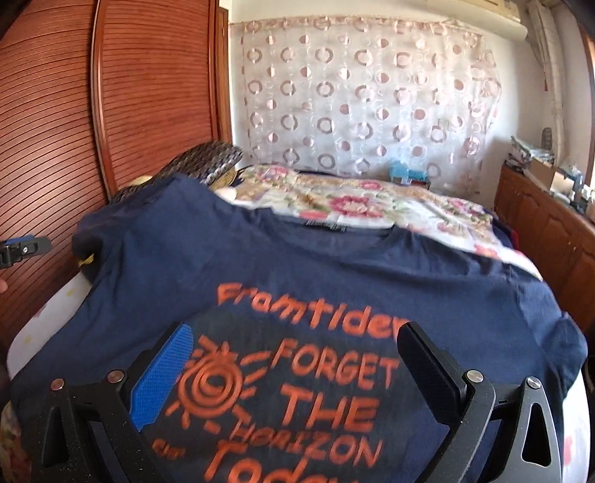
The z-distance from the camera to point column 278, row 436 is 15 cm.
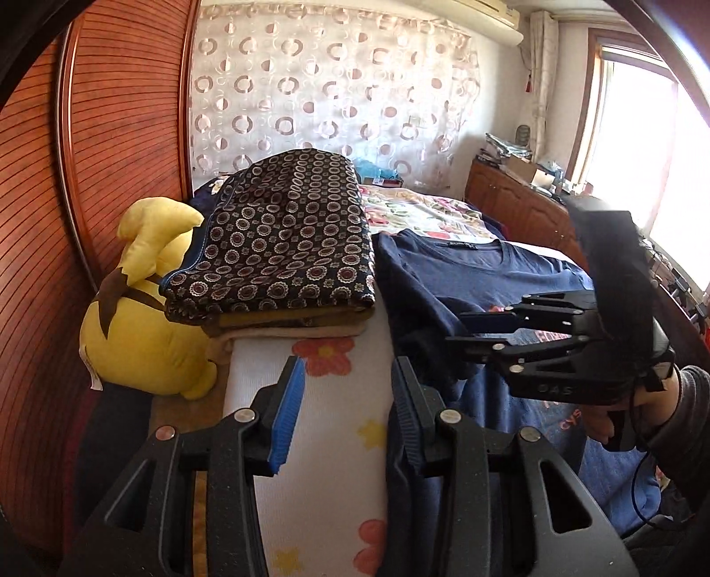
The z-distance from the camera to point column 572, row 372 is 11 cm.
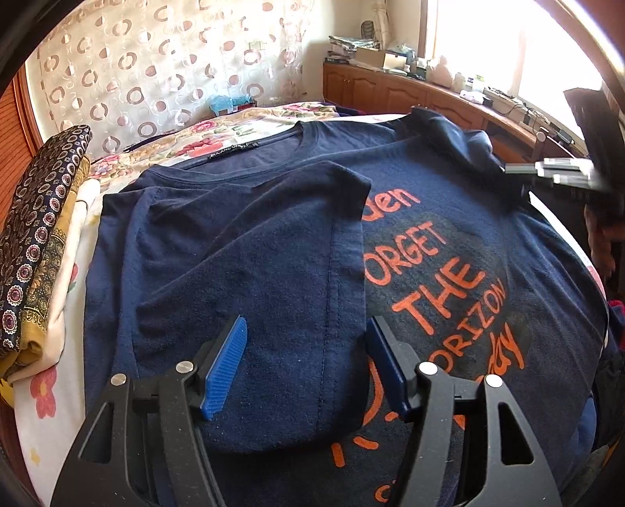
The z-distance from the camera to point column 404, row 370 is 7 cm.
